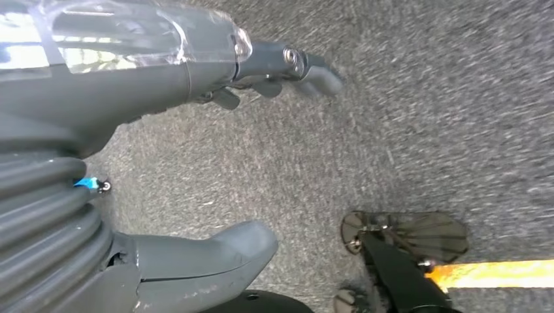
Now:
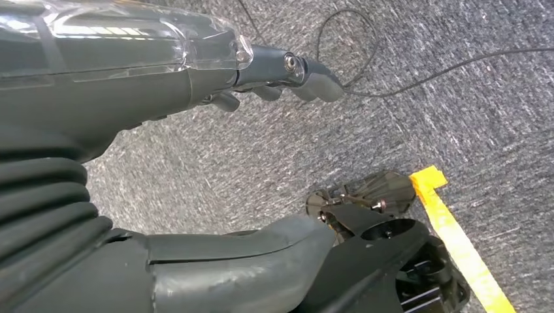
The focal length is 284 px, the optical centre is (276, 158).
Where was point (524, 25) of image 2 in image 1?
out of view
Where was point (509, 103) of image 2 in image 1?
out of view
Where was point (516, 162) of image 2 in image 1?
out of view
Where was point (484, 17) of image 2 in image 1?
out of view
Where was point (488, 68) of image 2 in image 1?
out of view
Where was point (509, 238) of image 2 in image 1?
out of view
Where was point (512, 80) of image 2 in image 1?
out of view
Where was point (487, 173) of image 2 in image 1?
out of view
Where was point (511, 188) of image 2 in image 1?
out of view
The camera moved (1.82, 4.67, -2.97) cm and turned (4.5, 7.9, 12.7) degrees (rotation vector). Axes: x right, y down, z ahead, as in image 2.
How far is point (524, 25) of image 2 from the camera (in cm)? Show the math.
Match in image 1: out of view, so can't triangulate
Depth ≈ 50.3 cm
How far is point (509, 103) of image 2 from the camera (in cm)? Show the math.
Match in image 1: out of view, so can't triangulate
Depth ≈ 52.4 cm
